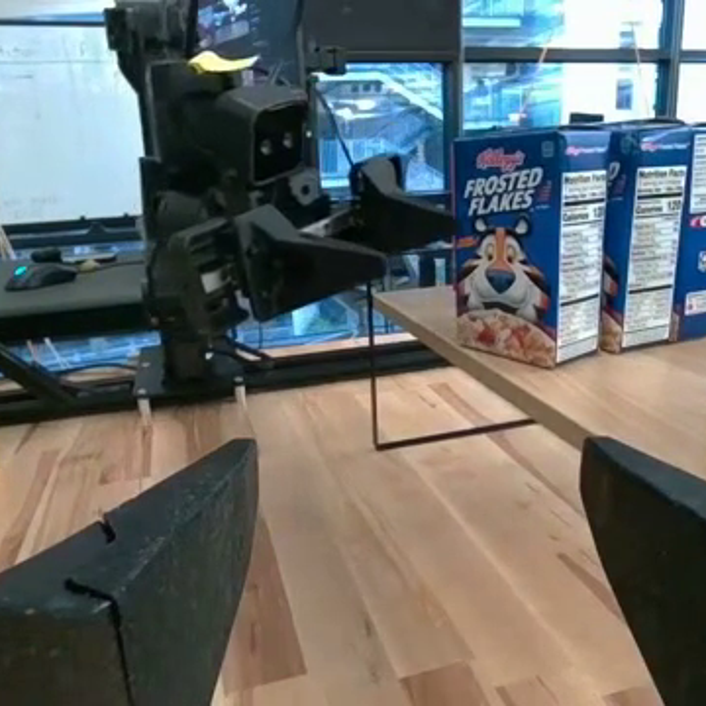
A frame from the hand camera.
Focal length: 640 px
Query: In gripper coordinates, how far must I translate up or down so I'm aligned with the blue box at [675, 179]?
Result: 0.024 m up
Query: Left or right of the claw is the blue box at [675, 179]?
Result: right
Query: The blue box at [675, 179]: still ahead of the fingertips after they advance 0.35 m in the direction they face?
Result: no
